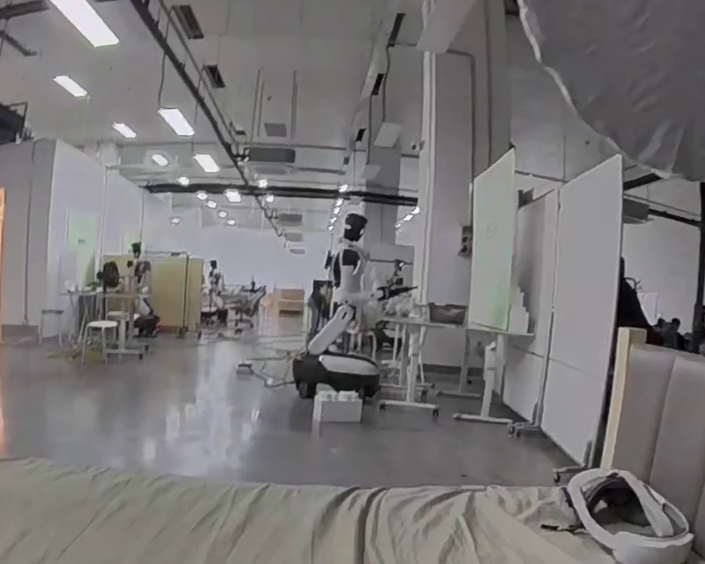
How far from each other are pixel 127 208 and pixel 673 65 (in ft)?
24.196

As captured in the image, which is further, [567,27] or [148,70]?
[148,70]

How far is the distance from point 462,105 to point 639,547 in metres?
5.956

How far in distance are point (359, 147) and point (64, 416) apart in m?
5.700

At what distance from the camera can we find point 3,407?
9.899 feet

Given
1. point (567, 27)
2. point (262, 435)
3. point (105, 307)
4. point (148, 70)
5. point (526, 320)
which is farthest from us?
point (148, 70)

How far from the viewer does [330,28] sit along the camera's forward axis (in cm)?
629.5

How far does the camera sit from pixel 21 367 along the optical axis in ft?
14.206

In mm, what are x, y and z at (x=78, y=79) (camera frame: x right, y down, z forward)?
(-3793, -3147, 6424)

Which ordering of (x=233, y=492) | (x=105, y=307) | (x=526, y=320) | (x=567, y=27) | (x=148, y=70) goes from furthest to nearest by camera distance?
(x=148, y=70) > (x=105, y=307) > (x=526, y=320) > (x=567, y=27) > (x=233, y=492)

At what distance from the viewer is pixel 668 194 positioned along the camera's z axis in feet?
25.861

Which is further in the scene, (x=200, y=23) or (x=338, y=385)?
(x=200, y=23)

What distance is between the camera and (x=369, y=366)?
156.75 inches

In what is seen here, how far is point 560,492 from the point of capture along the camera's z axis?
1015 mm

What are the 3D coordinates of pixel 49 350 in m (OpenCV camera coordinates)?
(-3.557, 0.701, 5.259)

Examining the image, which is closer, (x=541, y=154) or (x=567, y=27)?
(x=567, y=27)

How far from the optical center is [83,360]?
192.79 inches

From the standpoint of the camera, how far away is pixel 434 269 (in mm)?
5767

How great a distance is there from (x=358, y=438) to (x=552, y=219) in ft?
6.788

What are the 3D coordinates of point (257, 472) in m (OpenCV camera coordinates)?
(-0.466, 0.944, 2.378)

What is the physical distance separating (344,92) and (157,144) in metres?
2.911

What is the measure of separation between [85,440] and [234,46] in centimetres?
580.6

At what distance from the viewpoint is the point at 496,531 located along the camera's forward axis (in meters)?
0.817
